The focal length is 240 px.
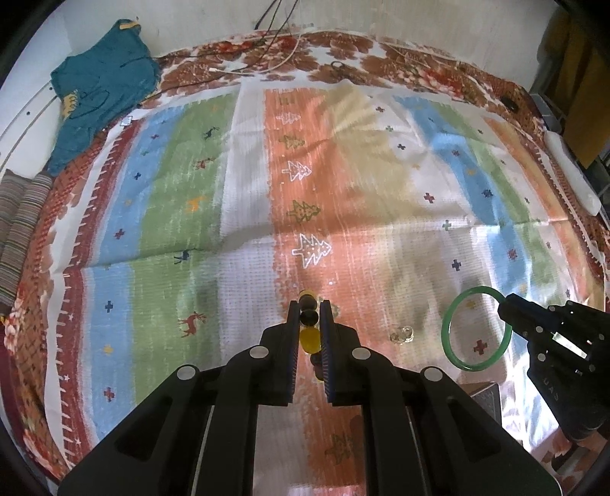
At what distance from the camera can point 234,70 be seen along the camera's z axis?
0.469m

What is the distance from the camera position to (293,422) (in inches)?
7.04

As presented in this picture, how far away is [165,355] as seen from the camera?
0.199m

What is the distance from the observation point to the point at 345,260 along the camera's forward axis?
0.261m

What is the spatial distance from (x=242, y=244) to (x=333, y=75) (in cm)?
52.0

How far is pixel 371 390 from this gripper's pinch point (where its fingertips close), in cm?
7.4

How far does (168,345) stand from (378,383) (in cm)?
23.3

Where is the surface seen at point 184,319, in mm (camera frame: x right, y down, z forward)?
(-134, 73, 219)

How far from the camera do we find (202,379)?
63 millimetres

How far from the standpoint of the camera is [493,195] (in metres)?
0.325

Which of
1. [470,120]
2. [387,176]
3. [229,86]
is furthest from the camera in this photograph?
[470,120]

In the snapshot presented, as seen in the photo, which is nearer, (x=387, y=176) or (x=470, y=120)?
(x=387, y=176)

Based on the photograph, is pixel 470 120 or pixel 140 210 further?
pixel 470 120

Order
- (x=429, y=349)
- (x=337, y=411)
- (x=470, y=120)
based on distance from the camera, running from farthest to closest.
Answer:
(x=470, y=120) > (x=429, y=349) > (x=337, y=411)

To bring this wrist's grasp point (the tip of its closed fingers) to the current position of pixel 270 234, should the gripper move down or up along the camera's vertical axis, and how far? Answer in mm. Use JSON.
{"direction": "up", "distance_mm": 54}

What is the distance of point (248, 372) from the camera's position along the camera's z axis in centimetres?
6.6

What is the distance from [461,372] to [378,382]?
24.3 centimetres

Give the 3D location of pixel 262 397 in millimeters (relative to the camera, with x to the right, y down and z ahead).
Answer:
(-15, 46, 62)

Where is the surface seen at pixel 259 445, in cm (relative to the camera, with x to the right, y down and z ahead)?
(-4.8, 18.5, 16.4)

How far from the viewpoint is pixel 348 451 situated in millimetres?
170

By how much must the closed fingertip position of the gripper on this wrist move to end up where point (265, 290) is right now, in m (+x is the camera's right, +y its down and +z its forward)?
(-0.046, 0.006, 0.112)

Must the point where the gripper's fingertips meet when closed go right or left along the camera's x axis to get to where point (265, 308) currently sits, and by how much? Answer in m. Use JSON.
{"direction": "left", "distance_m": 0.044}

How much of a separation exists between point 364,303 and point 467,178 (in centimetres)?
31.5

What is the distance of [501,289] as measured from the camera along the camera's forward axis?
0.256 metres

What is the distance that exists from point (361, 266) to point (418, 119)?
1.276 feet

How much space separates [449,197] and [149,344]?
1.500ft

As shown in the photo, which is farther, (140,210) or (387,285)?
(140,210)
